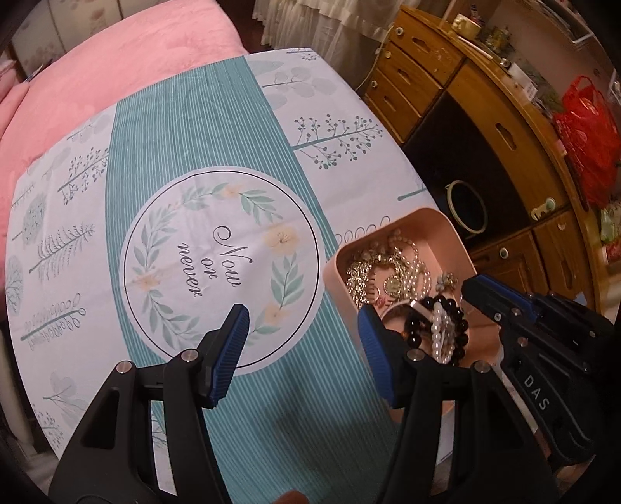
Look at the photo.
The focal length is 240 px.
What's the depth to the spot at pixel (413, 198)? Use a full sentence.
The spot at pixel (413, 198) appears at a camera distance of 258 mm.
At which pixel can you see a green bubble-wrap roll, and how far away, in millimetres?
The camera can't see the green bubble-wrap roll from here.
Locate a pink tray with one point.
(438, 226)
